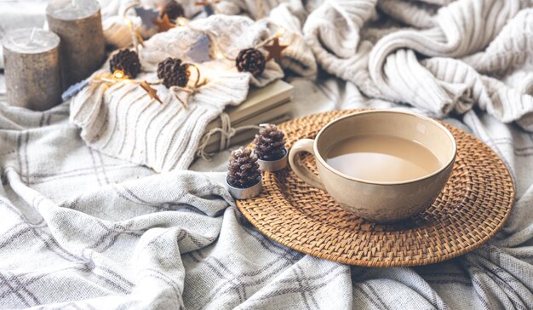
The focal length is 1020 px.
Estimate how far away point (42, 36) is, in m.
1.095
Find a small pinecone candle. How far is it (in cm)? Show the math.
Pixel: (243, 169)
Edges: (243, 147), (243, 187)
Size in the image = 187 - 147 = 40 px
True size: about 3.7 cm
Depth = focal length * true size / size in the image = 1020 * 3.7 / 40 = 94.3 cm
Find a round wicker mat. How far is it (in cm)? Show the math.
Pixel: (395, 241)
Edges: (242, 210), (510, 208)
Size in the image = sqrt((510 - 242)^2 + (210 - 208)^2) = 268 px
True size: about 23.9 cm
Depth = focal length * true size / size in the image = 1020 * 23.9 / 268 = 91.0 cm
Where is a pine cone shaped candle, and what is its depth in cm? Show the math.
Pixel: (271, 148)
Edges: (267, 124), (273, 170)
Size in the image = sqrt((273 - 267)^2 + (170 - 124)^2) = 46 px
True size: about 4.4 cm
Depth = focal length * true size / size in the image = 1020 * 4.4 / 46 = 97.6 cm
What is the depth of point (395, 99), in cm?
112.4
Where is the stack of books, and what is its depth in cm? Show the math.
Pixel: (255, 113)
Edges: (204, 149), (292, 88)
Size in the image = sqrt((292 - 204)^2 + (149 - 88)^2) = 107 px
True size: about 11.4 cm
Depth = focal length * true size / size in the image = 1020 * 11.4 / 107 = 108.7 cm
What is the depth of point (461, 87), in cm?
108.3
